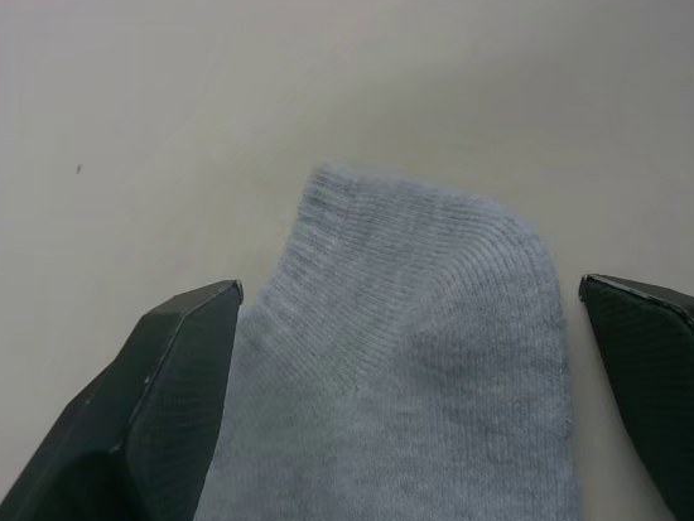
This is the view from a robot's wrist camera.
### I'd like to know which is nearer the camera: the spot at (357, 246) or the spot at (601, 332).
The spot at (601, 332).

### Camera-to-grey sock seen at (408, 394) range? (in centimeters)
Around 9.1 centimeters.

### distance the spot at (601, 332) and the spot at (244, 471)
(in centimeters)
Around 7.3 centimeters.

